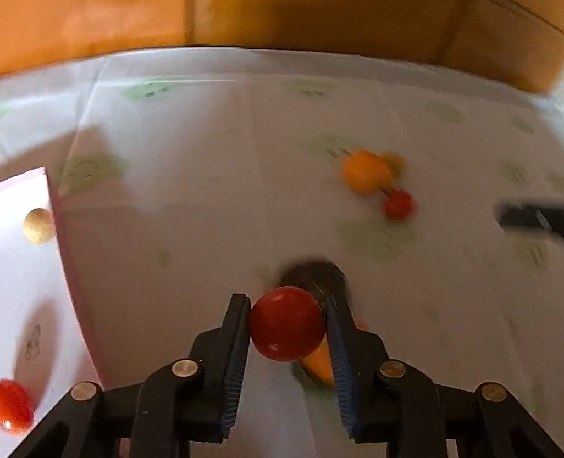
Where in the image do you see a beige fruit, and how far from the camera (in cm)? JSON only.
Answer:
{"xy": [38, 225], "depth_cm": 17.8}

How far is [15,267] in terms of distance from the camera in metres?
0.17

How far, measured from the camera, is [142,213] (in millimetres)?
221

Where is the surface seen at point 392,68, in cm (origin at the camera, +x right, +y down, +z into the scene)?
(15.6, -22.6, 42.1)

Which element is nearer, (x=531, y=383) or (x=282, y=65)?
(x=531, y=383)

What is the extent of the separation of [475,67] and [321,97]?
14.15 inches

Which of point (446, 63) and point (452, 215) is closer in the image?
point (452, 215)

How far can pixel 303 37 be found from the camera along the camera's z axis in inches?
15.83

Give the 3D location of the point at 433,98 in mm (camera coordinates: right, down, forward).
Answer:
(202, -173, 394)

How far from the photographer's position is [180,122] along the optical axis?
28.1cm

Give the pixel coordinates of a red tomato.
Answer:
(10,405)

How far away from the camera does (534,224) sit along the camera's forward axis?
0.16m

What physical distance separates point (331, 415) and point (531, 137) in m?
0.50

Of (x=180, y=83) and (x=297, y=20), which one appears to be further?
(x=297, y=20)

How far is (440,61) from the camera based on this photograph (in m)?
0.46

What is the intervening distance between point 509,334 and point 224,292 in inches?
8.57

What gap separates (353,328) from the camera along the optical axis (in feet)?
0.32

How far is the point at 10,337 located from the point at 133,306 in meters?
0.09

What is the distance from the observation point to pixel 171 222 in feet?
0.73
